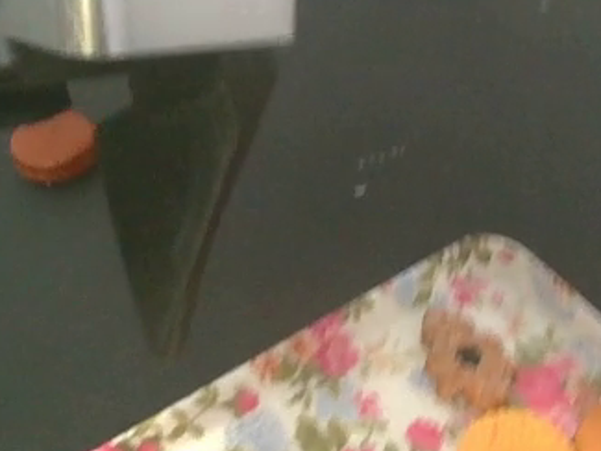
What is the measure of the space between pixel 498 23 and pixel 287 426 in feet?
1.081

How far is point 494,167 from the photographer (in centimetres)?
43.6

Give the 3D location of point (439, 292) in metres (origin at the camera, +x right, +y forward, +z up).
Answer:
(0.066, 0.373, -0.032)

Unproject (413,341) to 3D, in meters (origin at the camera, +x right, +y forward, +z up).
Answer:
(0.051, 0.357, -0.052)

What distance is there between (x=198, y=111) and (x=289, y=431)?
0.180 meters

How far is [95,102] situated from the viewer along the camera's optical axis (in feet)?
1.558

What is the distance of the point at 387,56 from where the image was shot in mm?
510

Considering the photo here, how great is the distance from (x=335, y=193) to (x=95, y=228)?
0.124 metres

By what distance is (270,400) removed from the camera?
341 millimetres

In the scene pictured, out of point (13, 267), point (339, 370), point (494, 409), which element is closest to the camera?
point (494, 409)

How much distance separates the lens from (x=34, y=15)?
0.129m

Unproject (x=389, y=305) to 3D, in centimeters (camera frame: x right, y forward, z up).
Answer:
(4.1, 36.4, -3.6)

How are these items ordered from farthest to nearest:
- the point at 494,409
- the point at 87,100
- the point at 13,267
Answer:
the point at 87,100 → the point at 13,267 → the point at 494,409

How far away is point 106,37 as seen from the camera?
0.388ft

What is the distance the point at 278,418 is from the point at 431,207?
5.68 inches

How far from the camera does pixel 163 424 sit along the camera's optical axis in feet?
1.062

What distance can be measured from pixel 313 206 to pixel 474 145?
0.102 meters

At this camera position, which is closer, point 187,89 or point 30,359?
point 187,89

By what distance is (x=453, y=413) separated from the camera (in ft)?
1.082

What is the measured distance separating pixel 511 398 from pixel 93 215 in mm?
228

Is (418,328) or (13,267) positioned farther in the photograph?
(13,267)

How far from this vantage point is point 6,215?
1.395ft

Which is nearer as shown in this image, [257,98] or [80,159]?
[257,98]
